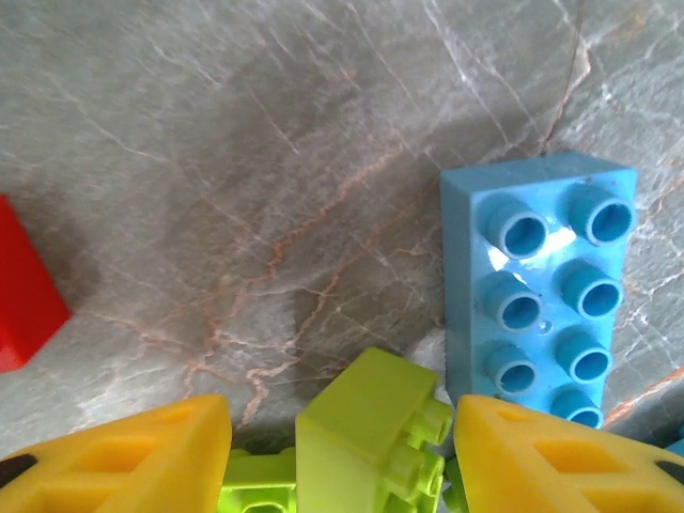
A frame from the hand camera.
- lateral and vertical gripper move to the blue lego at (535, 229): Right by 3.5 cm / up by 4.3 cm.
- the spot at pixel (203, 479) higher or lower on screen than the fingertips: Lower.
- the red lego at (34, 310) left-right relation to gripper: Left.
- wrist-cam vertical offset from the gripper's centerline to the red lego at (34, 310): Up by 2.3 cm.
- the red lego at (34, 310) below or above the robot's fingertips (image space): Above.
